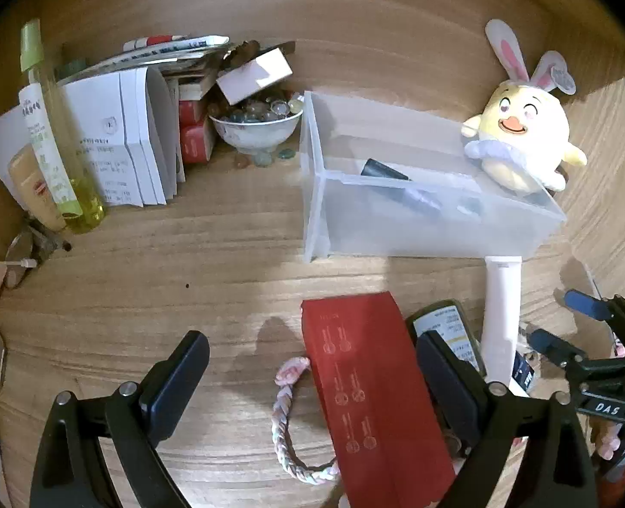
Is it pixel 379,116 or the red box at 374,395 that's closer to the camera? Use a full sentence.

In the depth comparison of pixel 379,116 and the red box at 374,395, the closer one is the red box at 374,395.

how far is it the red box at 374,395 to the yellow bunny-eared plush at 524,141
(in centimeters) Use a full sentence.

As the crow flies, the red box at 374,395 to the yellow bunny-eared plush at 524,141 is 36.3 cm.

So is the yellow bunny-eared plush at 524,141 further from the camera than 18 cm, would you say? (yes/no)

Yes

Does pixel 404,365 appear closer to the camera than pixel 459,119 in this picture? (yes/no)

Yes

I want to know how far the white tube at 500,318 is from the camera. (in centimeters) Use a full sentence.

The white tube at 500,318 has a depth from the camera of 14.9 cm.

